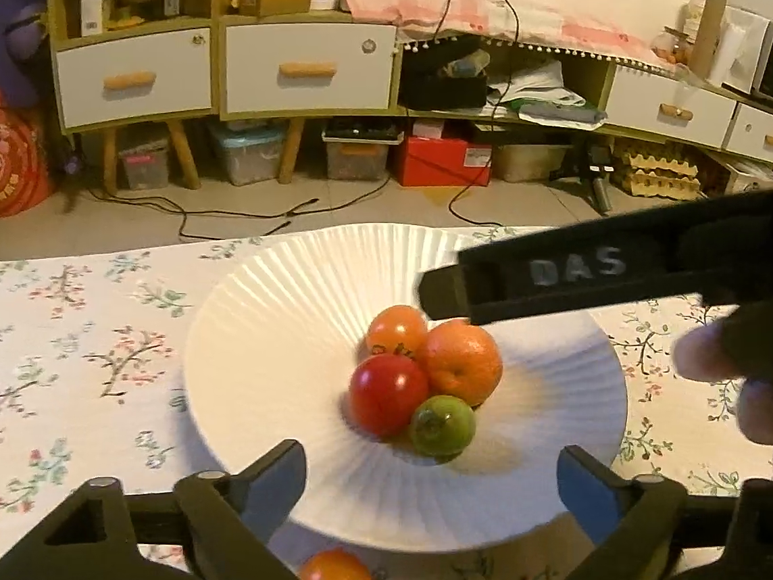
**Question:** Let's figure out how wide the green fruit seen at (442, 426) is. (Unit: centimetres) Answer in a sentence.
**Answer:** The green fruit seen at (442, 426) has a width of 2.8 centimetres.

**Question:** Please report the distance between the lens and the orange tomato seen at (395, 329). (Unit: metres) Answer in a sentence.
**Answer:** Looking through the camera, the orange tomato seen at (395, 329) is about 0.252 metres away.

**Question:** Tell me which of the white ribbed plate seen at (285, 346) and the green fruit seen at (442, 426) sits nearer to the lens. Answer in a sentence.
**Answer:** Of the white ribbed plate seen at (285, 346) and the green fruit seen at (442, 426), nearest the camera position is the green fruit.

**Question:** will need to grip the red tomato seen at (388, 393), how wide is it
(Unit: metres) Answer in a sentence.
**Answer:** The red tomato seen at (388, 393) is roughly 0.032 metres across.

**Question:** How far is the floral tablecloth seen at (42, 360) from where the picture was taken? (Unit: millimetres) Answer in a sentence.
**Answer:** The floral tablecloth seen at (42, 360) has a depth from the camera of 236 millimetres.

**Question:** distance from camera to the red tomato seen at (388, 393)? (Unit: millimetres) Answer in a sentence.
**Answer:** Relative to the camera, the red tomato seen at (388, 393) sits at a depth of 220 millimetres.

